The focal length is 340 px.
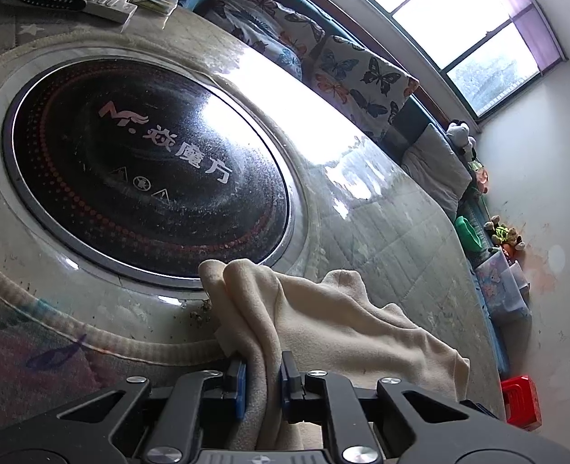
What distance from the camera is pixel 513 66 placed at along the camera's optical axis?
2.406 m

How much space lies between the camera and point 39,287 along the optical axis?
118mm

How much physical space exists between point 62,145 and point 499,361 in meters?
2.055

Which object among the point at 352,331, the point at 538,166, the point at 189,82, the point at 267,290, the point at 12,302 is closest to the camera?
the point at 12,302

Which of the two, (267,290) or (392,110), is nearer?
(267,290)

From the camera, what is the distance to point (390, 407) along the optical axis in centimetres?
7.9

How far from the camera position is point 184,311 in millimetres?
165

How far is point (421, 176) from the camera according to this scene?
6.937ft

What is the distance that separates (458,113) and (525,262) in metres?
1.550

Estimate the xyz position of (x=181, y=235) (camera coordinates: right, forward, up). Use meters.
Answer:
(-0.062, 0.194, -0.002)

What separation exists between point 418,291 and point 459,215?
231.8 centimetres

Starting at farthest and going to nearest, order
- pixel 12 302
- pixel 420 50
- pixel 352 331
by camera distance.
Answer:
pixel 420 50, pixel 352 331, pixel 12 302

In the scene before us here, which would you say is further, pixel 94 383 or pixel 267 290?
pixel 267 290

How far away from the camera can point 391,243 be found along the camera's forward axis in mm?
392

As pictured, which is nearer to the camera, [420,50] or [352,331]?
[352,331]

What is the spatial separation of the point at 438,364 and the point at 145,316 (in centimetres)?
23.9

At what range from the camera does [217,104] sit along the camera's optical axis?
1.014 ft

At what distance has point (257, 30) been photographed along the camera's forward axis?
4.786ft

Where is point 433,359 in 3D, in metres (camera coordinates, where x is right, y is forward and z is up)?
(0.129, 0.250, -0.104)

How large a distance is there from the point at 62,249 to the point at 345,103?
75.25 inches

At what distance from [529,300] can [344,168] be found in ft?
7.107

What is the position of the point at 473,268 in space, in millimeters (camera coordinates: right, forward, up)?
(1288, 2012, -205)

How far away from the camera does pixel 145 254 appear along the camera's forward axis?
0.557 ft
